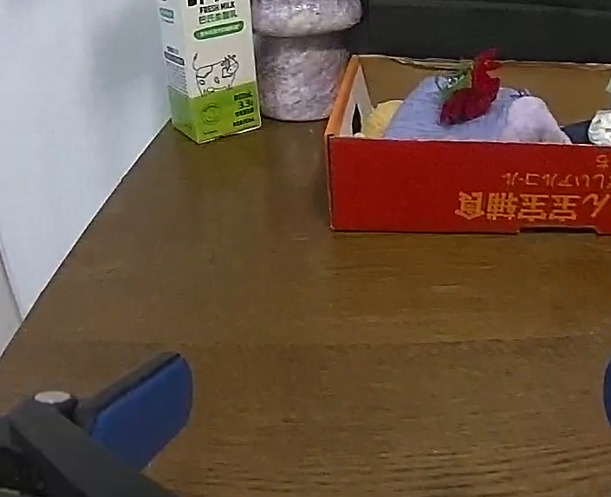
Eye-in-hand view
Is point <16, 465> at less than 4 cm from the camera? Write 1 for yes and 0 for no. 0
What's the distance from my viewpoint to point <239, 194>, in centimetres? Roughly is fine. 52 cm.
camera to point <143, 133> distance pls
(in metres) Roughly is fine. 0.81 m.
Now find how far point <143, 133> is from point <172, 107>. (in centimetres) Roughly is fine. 18 cm.
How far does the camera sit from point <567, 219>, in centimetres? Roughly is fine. 42 cm.
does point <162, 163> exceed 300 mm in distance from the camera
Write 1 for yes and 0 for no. 1
